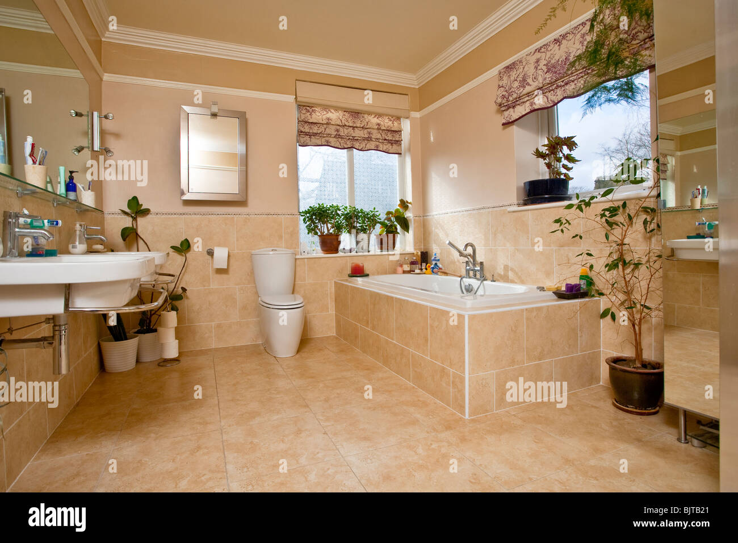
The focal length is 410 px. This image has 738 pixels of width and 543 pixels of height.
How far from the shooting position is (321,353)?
3.27 meters

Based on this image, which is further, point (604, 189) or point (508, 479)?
point (604, 189)

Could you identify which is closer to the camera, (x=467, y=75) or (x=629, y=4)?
(x=629, y=4)

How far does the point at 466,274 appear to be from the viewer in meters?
3.25

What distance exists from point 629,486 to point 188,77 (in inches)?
153

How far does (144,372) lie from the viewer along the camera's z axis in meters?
2.85

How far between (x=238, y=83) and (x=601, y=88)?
2784mm

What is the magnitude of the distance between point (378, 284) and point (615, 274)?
1.57m

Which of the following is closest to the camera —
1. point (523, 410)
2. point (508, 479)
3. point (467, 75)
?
point (508, 479)

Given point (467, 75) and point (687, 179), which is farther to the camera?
point (467, 75)

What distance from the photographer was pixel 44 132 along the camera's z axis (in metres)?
1.96

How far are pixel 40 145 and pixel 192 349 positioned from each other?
1.98m

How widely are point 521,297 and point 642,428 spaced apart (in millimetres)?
824

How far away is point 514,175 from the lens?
3.03m

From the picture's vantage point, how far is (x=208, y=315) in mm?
3467

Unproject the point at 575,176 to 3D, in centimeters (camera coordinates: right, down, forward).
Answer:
(141, -65, 281)

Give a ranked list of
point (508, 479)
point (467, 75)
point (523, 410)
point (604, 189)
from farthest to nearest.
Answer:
point (467, 75)
point (604, 189)
point (523, 410)
point (508, 479)

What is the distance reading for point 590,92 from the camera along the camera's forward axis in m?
2.66

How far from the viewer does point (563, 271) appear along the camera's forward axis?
2.64 m

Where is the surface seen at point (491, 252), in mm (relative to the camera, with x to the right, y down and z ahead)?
(965, -149, 3234)

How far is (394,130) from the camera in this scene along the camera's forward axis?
4117mm

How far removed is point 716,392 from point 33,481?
8.43 ft

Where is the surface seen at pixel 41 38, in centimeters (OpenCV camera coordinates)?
(-153, -109, 192)
